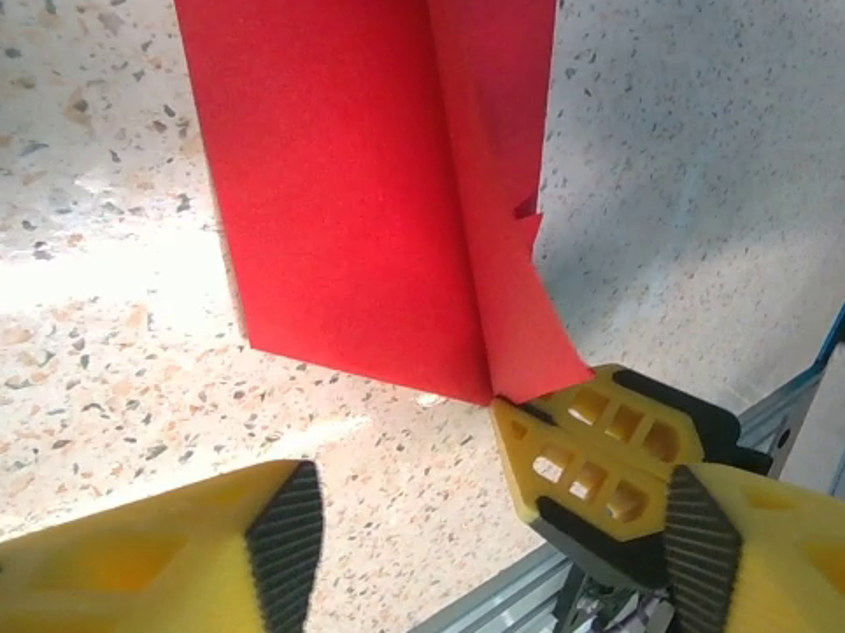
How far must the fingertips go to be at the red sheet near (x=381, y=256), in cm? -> The gap from the gripper tips to the red sheet near (x=381, y=256) is around 8.4 centimetres.
